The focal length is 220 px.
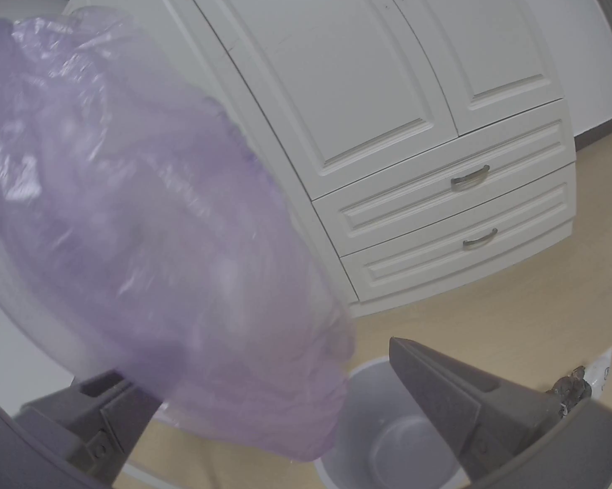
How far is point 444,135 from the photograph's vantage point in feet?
1.40

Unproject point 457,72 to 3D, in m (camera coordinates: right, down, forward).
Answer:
(0.351, -0.377, 0.349)

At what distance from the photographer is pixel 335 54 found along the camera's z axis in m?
0.38

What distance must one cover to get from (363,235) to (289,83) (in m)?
0.42

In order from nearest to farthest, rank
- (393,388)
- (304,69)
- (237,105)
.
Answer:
1. (393,388)
2. (304,69)
3. (237,105)

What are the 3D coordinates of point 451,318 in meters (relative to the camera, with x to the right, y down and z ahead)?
(0.422, 0.213, 0.551)

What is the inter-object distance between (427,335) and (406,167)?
0.45 m

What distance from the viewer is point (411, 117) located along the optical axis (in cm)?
42.2

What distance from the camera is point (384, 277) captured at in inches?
25.11

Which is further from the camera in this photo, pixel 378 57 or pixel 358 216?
pixel 358 216

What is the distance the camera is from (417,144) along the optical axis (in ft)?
1.47

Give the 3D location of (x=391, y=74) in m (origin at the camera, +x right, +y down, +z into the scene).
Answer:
(0.195, -0.367, 0.384)

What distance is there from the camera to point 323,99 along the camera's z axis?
433 millimetres

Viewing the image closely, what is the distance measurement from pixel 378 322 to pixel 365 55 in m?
0.74

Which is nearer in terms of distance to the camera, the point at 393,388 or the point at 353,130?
the point at 393,388

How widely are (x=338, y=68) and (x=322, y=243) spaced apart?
17.42 inches

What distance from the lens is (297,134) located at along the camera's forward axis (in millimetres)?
480

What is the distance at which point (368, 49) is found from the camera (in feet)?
1.19

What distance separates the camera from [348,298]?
2.291 feet

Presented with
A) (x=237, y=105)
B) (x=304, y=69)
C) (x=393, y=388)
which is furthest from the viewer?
(x=237, y=105)

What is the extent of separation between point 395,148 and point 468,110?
204 mm

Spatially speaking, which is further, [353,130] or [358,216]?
[358,216]

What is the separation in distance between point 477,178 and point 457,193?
6.2 centimetres
